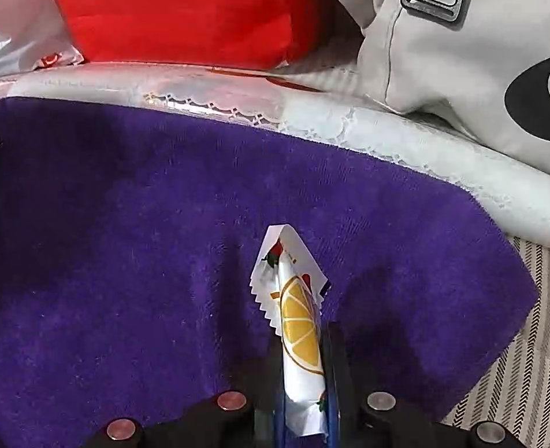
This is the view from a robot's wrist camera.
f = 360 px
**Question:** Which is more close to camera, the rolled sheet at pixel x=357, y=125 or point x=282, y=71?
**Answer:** the rolled sheet at pixel x=357, y=125

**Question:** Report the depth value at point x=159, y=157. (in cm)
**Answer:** around 17.7 cm

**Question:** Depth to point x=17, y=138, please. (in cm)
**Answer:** around 21.2 cm

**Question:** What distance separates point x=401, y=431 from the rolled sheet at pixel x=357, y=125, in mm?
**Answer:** around 132 mm

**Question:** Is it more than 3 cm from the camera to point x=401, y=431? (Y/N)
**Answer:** Y

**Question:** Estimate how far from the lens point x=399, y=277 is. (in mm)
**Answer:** around 129 mm

